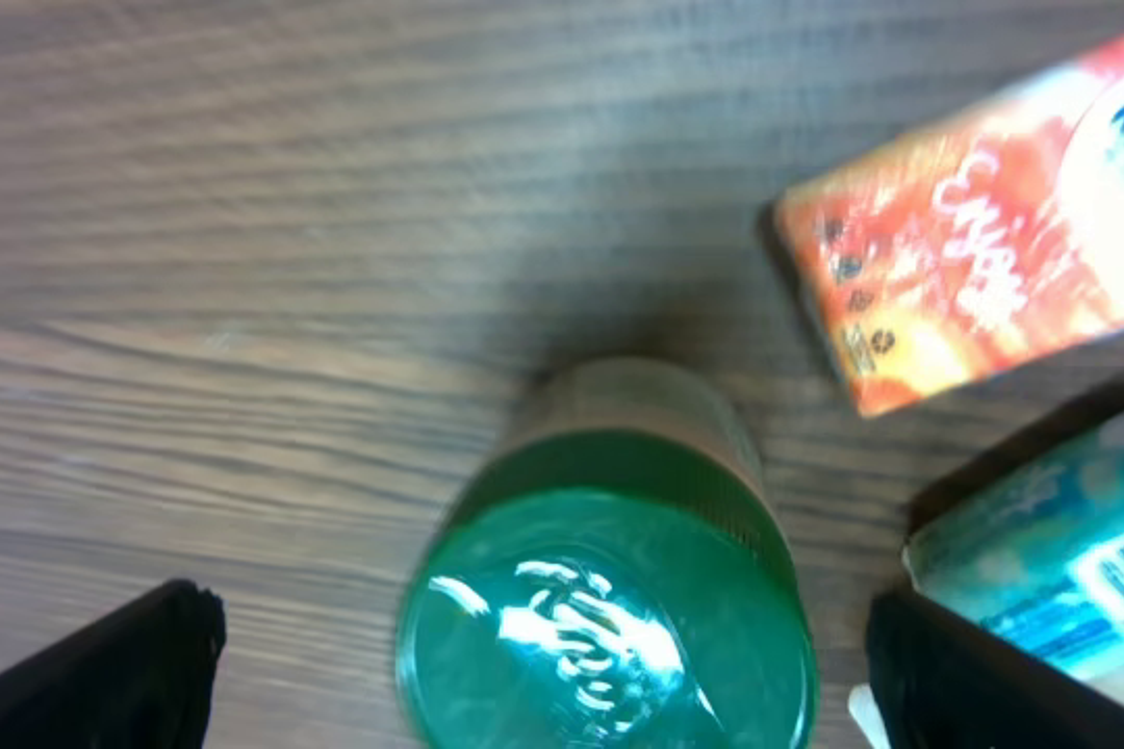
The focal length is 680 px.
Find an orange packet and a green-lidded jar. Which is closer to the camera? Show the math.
Orange packet: pixel (1016, 231), depth ~ 13.0 cm
Green-lidded jar: pixel (600, 633), depth ~ 9.9 cm
Compare the depths: 9.9 < 13.0
Answer: green-lidded jar
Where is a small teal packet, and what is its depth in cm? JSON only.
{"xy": [1077, 558], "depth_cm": 12.4}
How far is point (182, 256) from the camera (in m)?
0.189
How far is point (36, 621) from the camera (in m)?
0.231
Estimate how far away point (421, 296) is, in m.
0.181
